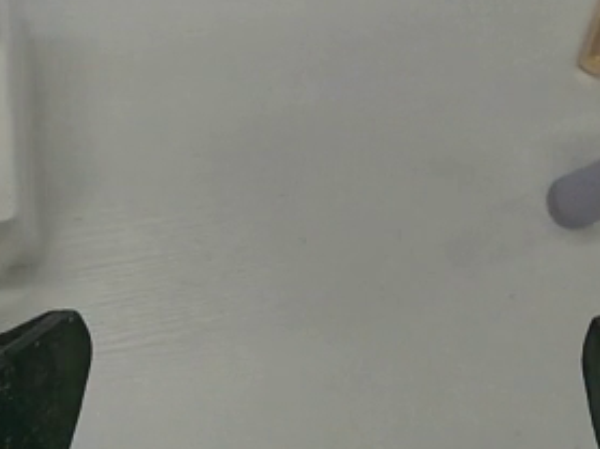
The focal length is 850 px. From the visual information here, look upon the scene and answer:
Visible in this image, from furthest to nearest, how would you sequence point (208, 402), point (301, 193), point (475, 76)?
point (475, 76), point (301, 193), point (208, 402)

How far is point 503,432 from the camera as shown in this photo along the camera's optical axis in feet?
1.411

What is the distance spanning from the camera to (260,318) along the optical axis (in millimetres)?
418

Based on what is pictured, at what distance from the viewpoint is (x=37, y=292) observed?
0.400 m

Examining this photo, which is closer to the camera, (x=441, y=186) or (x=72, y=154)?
(x=72, y=154)

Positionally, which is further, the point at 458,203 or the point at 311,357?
the point at 458,203

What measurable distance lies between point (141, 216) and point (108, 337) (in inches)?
2.35

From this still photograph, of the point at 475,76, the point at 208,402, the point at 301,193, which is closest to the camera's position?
the point at 208,402

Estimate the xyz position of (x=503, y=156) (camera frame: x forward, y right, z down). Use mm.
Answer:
(461, 113, -38)

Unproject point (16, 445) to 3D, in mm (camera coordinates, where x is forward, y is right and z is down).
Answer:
(123, -40, 32)

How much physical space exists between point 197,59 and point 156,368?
0.156 m

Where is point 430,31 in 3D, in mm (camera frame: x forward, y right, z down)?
(467, 73, -108)

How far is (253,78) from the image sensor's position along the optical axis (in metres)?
0.442

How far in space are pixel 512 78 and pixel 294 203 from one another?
14.8 centimetres

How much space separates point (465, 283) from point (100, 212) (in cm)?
18.8

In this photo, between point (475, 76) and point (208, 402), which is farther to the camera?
point (475, 76)

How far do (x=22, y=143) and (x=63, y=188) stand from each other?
44 mm

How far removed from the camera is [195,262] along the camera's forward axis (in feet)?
1.369

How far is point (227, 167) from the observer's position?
0.430 metres

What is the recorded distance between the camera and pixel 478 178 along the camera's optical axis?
0.455 m

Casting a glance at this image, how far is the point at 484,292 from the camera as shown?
0.443 metres

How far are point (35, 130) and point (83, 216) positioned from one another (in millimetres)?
47

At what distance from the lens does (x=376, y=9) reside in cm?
46.3
